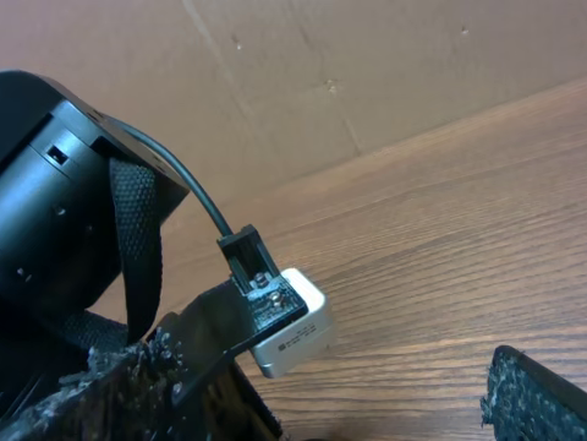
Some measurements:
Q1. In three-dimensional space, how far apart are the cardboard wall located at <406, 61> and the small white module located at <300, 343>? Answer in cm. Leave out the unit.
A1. 46.4

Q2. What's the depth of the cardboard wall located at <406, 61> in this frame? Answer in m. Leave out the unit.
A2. 0.528

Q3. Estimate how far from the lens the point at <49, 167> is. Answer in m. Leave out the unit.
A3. 0.127

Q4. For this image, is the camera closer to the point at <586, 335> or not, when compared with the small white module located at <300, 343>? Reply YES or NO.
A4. NO

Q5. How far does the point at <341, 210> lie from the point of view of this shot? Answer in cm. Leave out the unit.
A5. 50.7

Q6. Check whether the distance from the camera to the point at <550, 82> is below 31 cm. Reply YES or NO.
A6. NO

